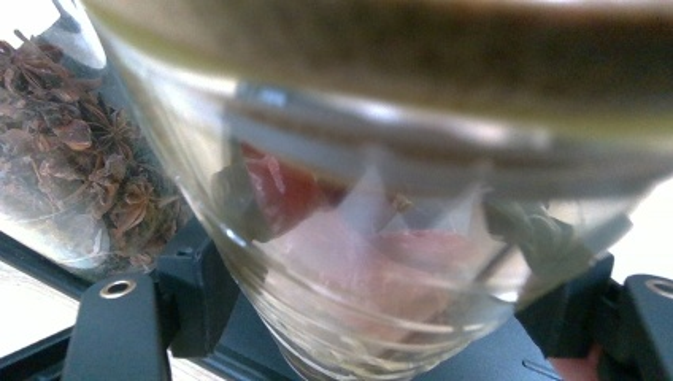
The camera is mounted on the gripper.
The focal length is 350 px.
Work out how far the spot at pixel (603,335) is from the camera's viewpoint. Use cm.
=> Roughly 6.8 cm
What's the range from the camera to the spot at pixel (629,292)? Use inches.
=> Roughly 2.5 in
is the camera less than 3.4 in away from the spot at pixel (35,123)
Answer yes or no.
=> No
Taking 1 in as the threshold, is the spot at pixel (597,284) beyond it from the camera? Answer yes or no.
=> Yes
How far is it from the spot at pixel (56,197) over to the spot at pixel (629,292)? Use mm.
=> Roughly 165 mm
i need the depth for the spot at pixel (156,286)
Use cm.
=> Roughly 6.6 cm
